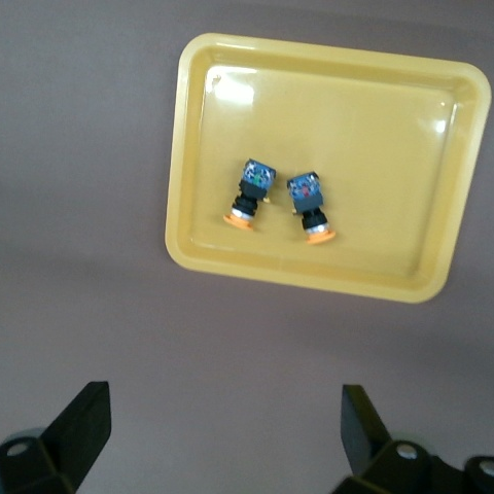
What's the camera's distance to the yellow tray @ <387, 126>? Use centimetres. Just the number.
45.2
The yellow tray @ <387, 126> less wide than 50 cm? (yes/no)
yes
